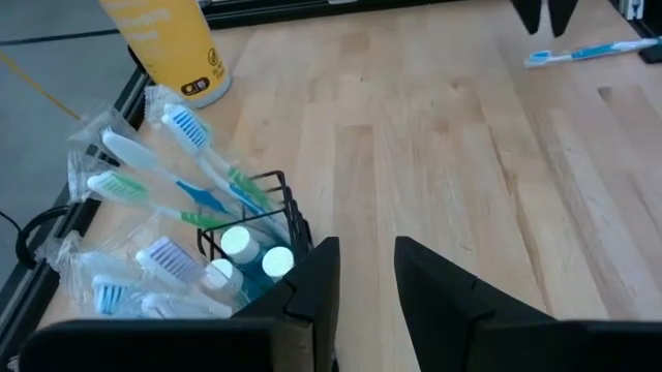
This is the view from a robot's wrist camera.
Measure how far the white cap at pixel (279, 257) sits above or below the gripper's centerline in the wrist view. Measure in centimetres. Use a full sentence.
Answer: Viewed through the wrist-mounted camera, the white cap at pixel (279, 257) is displaced vertically from the gripper's boresight by 7.0 centimetres down.
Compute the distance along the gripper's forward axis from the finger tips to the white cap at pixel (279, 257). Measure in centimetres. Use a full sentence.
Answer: The forward offset of the white cap at pixel (279, 257) from the gripper's fingertips along the approach axis is 10.7 centimetres.
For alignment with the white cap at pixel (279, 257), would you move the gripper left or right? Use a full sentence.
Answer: The white cap at pixel (279, 257) lies to the gripper's left.
